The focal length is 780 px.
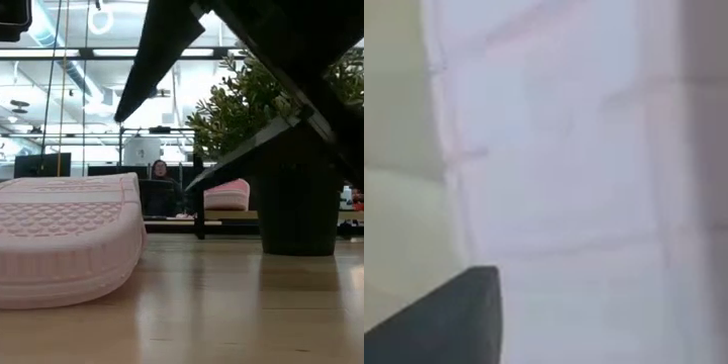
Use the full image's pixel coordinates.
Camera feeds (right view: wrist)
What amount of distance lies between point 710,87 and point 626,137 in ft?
0.061

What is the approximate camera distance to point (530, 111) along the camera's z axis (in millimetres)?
168

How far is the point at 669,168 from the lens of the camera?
0.448ft

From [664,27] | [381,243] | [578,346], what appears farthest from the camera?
[381,243]

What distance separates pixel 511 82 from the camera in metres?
0.173

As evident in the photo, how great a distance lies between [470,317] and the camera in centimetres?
8.9

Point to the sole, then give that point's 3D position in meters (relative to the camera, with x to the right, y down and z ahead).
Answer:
(640, 204), at (0.018, 0.004, 0.143)

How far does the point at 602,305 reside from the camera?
0.504 feet

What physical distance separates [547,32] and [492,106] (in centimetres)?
2.5

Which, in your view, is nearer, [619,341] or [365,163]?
[619,341]

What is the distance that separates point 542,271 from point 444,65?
6.1 cm

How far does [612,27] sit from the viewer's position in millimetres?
146

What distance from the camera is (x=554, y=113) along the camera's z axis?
0.161 m

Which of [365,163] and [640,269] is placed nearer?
[640,269]

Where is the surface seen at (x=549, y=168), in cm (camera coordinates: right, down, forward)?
(0.1, -0.3, 16.4)

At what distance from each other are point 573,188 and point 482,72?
41 millimetres

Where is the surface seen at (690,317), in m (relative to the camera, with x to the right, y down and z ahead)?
(0.025, 0.023, 0.134)

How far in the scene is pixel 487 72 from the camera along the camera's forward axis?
181mm
